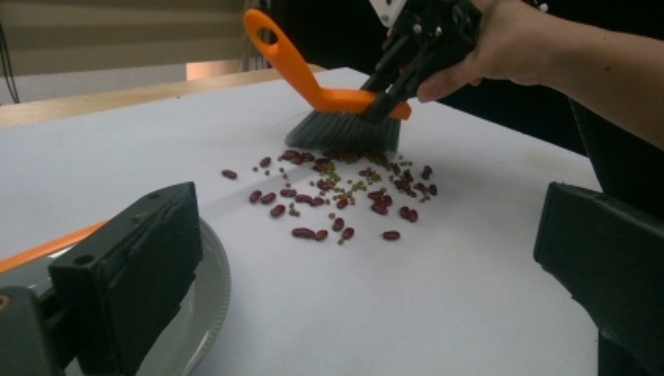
What's the distance from my viewpoint to the surface at (144,345)? Answer: 6.5 cm
What's the distance from my viewpoint to the surface at (556,38)? Answer: 28.6 cm
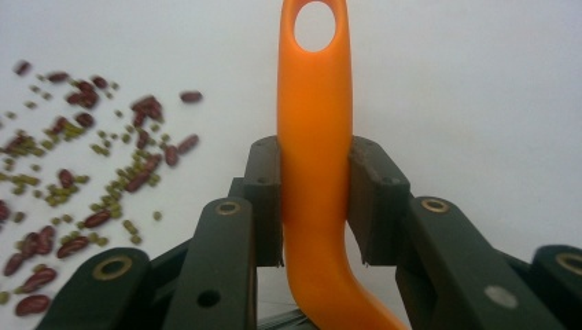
What's the distance from my viewpoint to the surface at (190,91)? Answer: 21.9 cm
What's the distance from my viewpoint to the surface at (277,140)? Answer: 9.4 cm
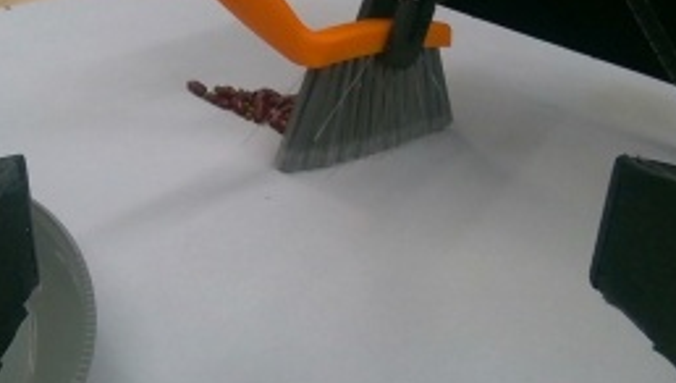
What's the distance from my viewpoint to the surface at (273,132)? Answer: 35.0 cm
What's the distance from my viewpoint to the surface at (64,266)? Answer: 19.2 cm
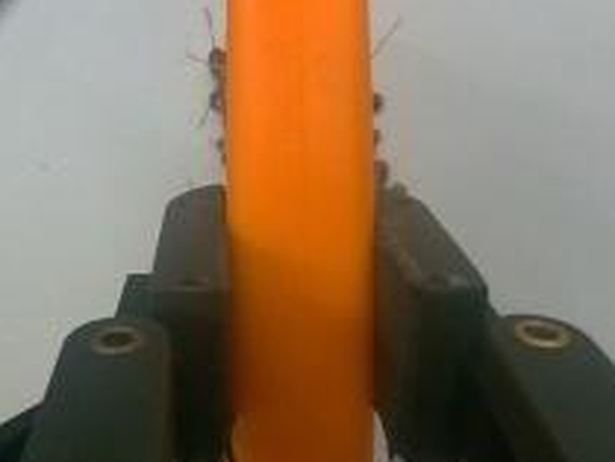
What's the distance from my viewpoint to the surface at (33,313)? Answer: 23.2 cm
What's the distance from my viewpoint to the surface at (269,45)? Answer: 8.0 cm
